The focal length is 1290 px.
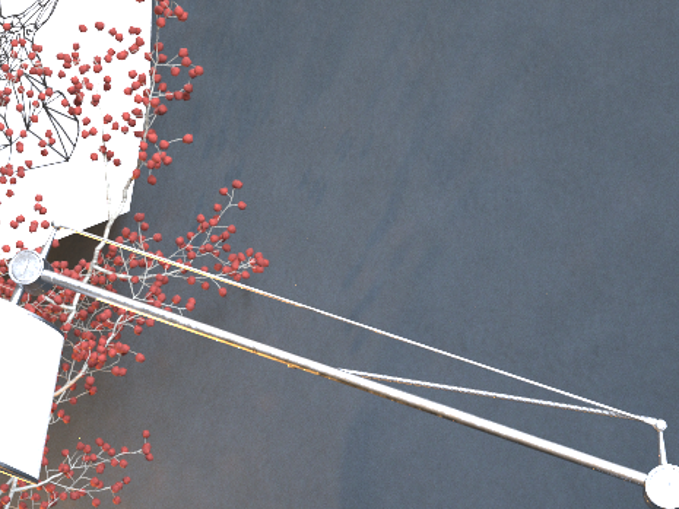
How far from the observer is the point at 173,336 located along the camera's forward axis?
1.47m

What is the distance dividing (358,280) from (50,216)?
0.40 m

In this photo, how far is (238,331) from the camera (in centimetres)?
140

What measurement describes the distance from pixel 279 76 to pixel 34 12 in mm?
395

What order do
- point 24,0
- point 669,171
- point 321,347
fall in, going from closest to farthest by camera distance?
point 669,171
point 321,347
point 24,0

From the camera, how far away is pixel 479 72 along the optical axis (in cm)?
127

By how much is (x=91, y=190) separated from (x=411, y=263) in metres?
0.40

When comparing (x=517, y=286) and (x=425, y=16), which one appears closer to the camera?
(x=517, y=286)

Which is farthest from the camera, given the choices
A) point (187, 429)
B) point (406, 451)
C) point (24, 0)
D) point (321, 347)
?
point (24, 0)

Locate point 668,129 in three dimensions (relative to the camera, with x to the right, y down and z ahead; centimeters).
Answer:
(27, -10, 113)

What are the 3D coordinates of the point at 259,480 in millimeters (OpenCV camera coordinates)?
(-83, 234, 1326)

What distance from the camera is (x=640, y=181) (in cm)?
113

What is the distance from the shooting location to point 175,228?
151cm

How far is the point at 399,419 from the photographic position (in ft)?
4.03

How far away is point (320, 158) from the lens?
54.6 inches

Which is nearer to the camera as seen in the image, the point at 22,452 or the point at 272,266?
the point at 22,452

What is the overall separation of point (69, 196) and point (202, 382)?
269mm

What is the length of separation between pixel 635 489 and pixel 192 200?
25.9 inches

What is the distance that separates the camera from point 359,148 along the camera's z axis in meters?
1.35

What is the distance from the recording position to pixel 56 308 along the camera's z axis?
116 cm

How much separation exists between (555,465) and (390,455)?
176 mm

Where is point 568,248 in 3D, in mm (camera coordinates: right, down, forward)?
(199, -4, 1158)
